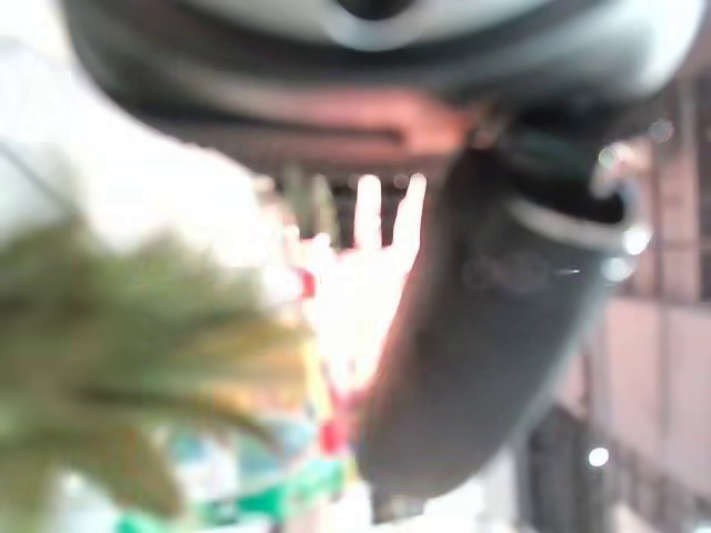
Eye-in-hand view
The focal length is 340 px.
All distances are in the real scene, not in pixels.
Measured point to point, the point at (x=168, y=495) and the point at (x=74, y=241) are 15 cm apart.
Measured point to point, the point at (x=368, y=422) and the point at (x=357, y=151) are 6 cm apart.
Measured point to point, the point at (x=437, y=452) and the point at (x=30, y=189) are 37 cm apart.
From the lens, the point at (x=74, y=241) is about 20 cm away.
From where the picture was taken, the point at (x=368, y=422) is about 8 cm away.
